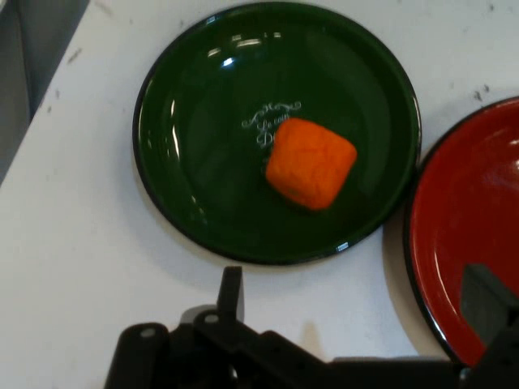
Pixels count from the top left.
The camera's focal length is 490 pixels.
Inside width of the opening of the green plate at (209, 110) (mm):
214
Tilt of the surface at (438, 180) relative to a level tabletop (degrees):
41
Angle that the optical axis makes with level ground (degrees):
70
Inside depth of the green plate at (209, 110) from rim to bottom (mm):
29
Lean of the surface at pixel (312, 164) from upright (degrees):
79
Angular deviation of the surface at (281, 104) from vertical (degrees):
87
